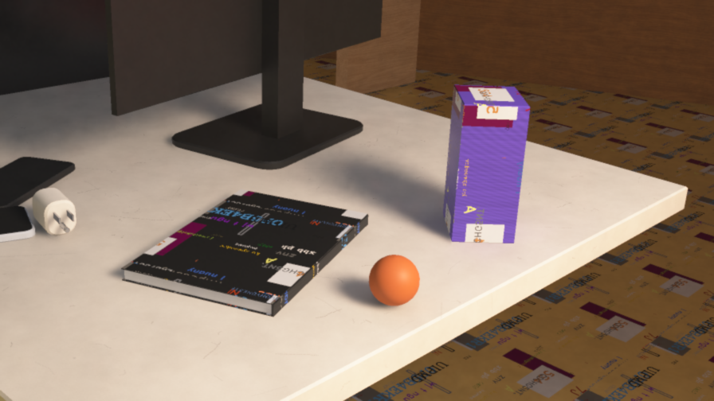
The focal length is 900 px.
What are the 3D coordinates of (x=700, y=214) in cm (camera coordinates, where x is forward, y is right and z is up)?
(270.8, 103.1, -4.2)

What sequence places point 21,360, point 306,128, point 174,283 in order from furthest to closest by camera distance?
point 306,128 → point 174,283 → point 21,360

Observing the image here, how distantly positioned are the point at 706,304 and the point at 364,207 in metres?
1.483

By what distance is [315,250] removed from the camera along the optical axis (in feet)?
2.712

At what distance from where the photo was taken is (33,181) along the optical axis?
0.966 metres

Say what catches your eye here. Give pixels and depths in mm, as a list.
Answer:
- book [249, 251]: 817 mm
- box [484, 163]: 856 mm
- monitor [230, 50]: 1055 mm
- plug [54, 211]: 848 mm

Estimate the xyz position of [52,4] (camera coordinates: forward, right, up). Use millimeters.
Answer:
(1317, -444, 287)

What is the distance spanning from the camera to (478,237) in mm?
885

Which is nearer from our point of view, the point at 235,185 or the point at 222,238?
the point at 222,238

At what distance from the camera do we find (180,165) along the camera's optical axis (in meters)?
1.056

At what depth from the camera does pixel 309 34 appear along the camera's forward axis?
3.901 feet

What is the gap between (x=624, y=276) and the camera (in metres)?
2.288

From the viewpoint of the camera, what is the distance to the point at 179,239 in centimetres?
83.5

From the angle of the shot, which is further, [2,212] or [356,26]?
[356,26]

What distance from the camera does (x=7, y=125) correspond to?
117.0cm

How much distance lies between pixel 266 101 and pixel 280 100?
0.019 metres

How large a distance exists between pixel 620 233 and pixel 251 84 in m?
0.673

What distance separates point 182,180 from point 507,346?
3.663 feet
